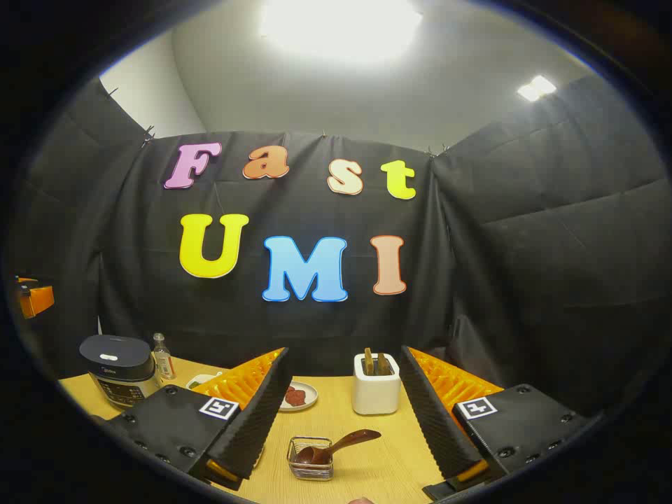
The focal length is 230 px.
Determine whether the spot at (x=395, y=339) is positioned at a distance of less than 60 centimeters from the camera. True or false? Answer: false
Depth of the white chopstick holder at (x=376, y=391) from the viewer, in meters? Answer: 0.460 meters
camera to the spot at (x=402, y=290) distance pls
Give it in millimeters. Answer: 1077 millimeters
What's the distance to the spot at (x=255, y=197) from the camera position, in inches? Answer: 41.8 inches
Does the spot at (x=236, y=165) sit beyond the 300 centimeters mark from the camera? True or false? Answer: false
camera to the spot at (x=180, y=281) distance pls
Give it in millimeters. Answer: 880 millimeters
